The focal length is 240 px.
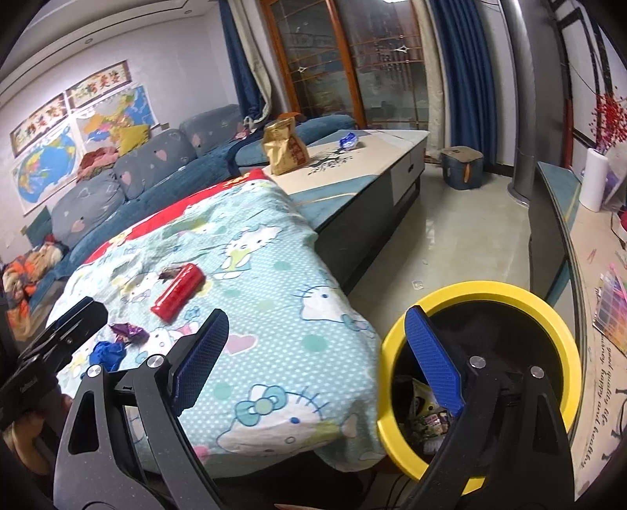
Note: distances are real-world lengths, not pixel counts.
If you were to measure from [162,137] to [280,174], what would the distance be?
2.185 meters

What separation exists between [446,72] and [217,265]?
1914 mm

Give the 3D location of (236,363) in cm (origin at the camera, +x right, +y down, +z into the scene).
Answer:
(-7.4, 11.0, 20.7)

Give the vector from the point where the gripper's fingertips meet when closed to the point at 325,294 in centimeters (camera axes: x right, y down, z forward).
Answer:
(1.2, 1.4, 14.0)

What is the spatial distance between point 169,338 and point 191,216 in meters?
0.308

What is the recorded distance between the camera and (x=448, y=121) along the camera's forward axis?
57.16 inches

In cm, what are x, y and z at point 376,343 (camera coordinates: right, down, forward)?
(6.8, 10.0, 23.8)

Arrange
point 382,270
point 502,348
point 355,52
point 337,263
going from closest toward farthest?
point 502,348 → point 337,263 → point 382,270 → point 355,52

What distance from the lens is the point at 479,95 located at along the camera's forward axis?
44.82 inches

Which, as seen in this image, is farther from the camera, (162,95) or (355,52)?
(162,95)

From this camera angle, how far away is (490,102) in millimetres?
1144

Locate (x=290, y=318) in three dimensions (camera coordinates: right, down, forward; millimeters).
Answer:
(-24, 71, 241)

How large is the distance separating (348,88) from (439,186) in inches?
56.60

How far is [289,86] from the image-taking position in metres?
2.356

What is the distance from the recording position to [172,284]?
294 mm

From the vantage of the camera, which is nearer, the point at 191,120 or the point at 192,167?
the point at 192,167

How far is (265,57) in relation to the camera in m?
2.114

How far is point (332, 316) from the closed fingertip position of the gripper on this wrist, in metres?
0.119

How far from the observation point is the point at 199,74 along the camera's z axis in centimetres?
243.3

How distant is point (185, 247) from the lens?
405 millimetres

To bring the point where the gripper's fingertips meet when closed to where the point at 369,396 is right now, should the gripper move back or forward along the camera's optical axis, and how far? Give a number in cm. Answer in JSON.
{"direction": "forward", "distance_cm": 4.9}

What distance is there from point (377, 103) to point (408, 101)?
337 mm

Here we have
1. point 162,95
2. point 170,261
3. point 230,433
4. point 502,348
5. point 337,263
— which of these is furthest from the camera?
point 162,95

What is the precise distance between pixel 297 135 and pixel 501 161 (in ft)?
5.342

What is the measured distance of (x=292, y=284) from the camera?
0.284 metres

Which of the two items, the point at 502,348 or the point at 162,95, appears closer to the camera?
the point at 502,348

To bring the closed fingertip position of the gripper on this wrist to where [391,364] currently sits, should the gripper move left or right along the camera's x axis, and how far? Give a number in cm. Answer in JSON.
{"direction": "right", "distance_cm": 8.3}
